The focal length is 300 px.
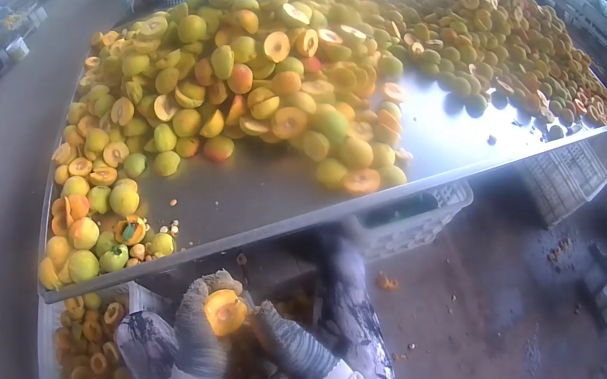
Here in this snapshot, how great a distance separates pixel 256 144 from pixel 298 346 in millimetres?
452

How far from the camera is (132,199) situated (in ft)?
1.72

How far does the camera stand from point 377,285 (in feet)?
2.77

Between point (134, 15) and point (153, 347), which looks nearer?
point (153, 347)

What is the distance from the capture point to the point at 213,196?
573mm

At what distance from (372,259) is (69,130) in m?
0.92

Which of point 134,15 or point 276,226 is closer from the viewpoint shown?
point 276,226

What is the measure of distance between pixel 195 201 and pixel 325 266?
28.0 centimetres

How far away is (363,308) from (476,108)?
2.049ft

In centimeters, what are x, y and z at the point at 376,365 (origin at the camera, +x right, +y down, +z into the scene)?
(12.9, 28.5, 42.3)

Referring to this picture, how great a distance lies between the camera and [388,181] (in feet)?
1.74

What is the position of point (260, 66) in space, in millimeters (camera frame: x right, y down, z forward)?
(-84, -262, 594)

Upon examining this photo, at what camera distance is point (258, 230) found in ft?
1.53

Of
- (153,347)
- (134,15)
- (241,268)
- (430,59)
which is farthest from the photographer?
(134,15)

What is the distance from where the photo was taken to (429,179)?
53.4 cm

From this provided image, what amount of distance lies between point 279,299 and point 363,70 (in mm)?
553

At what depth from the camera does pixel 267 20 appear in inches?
23.72

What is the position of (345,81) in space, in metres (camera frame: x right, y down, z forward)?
(0.096, -0.238, 0.626)

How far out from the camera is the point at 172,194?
57.2 centimetres

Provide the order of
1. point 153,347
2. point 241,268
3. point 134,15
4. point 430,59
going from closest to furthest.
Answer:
point 153,347 < point 430,59 < point 241,268 < point 134,15

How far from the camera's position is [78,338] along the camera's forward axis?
1.751 feet

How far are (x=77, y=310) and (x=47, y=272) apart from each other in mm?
286
